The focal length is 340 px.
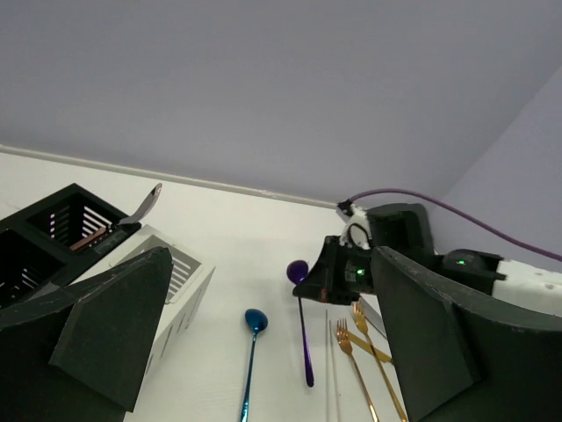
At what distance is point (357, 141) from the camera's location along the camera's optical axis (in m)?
0.821

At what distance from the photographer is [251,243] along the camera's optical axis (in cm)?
68.8

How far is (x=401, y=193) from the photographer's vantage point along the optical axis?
995mm

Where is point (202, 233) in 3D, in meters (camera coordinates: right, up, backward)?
(-0.155, -0.033, -0.656)

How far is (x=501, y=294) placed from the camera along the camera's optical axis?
349mm

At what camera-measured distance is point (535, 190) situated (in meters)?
0.822

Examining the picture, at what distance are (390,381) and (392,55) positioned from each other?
61.3 centimetres

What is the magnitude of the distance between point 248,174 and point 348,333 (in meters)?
0.420

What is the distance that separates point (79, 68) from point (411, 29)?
1.993 ft

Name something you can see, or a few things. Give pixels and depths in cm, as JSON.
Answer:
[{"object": "handle", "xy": [306, 353], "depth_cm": 54.7}, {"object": "silver utensil", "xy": [145, 207], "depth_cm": 43.1}]

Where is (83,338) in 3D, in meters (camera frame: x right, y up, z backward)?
(-0.049, -0.030, -0.084)

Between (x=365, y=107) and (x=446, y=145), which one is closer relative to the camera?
(x=365, y=107)

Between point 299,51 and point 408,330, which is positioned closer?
point 408,330

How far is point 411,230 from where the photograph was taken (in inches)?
15.71

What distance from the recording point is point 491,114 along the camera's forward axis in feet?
2.820

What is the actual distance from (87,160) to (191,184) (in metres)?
0.209

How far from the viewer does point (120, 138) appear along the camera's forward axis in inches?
26.70

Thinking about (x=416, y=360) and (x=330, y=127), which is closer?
(x=416, y=360)
